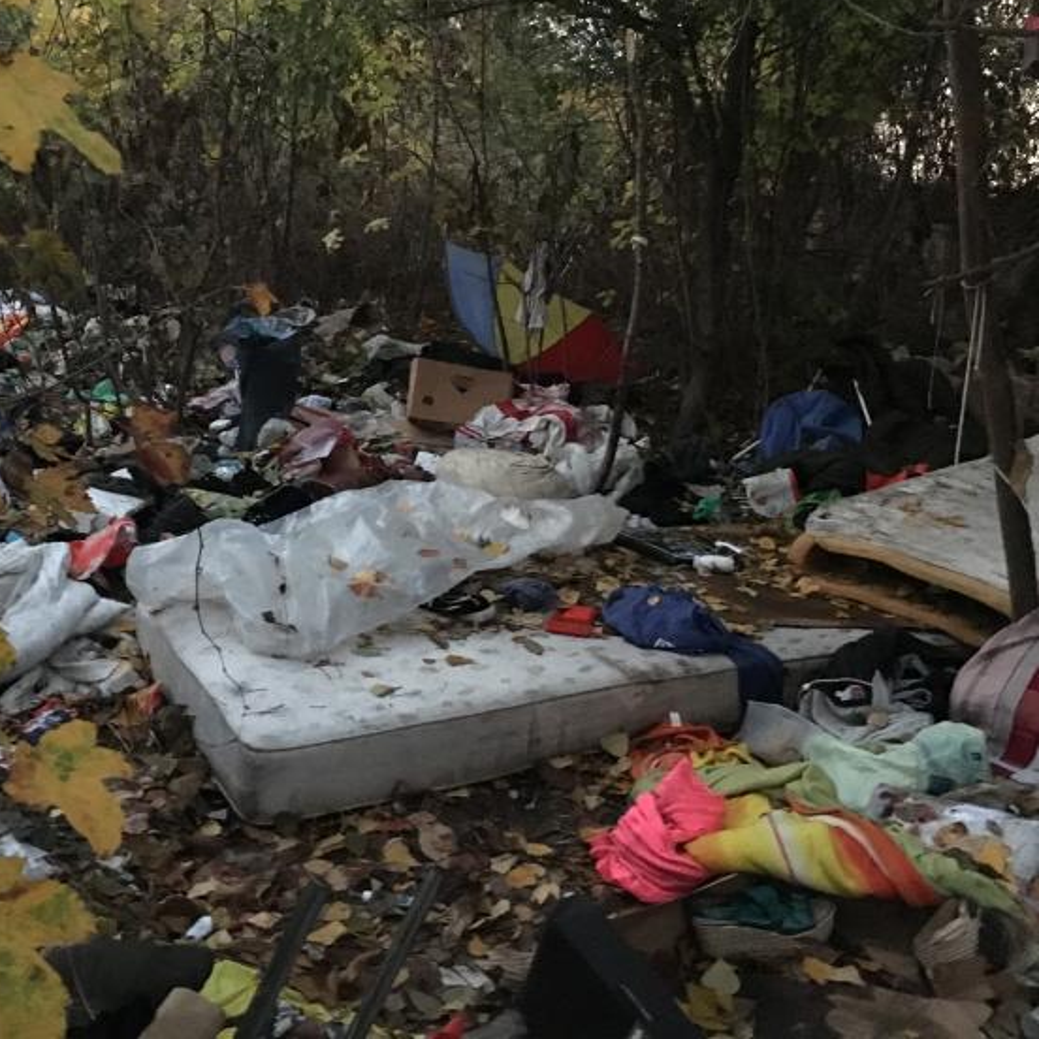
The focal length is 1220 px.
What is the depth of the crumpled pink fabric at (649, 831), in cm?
262.9
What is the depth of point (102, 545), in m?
4.121
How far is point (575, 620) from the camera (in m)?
3.543
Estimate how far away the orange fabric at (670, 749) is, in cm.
317.6
